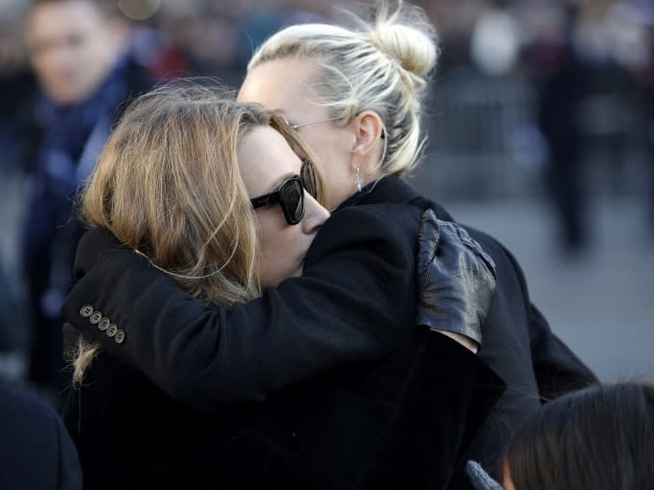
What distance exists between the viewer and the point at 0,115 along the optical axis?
26.1 meters

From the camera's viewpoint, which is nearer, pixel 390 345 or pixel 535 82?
pixel 390 345

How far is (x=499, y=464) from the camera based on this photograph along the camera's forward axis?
14.0 feet

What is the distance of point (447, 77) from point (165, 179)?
19.4m

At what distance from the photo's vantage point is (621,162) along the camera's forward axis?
24.5 meters

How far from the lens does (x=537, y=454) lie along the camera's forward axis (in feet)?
12.1

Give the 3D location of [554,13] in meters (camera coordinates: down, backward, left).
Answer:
(-2.26, -22.11, -2.22)

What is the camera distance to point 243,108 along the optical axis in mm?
4503

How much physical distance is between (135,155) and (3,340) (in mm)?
4472

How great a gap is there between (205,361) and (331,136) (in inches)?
56.6

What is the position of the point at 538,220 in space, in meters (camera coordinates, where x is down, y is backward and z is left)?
(-0.26, -24.51, -2.29)

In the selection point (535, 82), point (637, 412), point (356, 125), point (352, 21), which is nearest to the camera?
point (637, 412)

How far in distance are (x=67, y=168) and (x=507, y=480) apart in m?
5.88

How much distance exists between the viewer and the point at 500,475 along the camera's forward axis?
13.8ft

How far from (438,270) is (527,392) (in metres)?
0.40

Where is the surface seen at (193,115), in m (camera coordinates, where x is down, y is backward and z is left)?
(-0.25, -4.45, 0.26)

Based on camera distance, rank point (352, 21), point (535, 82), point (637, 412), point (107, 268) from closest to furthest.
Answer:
1. point (637, 412)
2. point (107, 268)
3. point (352, 21)
4. point (535, 82)

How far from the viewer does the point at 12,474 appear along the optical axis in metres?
3.36

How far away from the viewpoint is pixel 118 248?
441 cm

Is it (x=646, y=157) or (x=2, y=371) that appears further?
(x=646, y=157)

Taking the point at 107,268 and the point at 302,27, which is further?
the point at 302,27

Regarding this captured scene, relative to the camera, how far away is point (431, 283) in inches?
166

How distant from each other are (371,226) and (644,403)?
32.9 inches
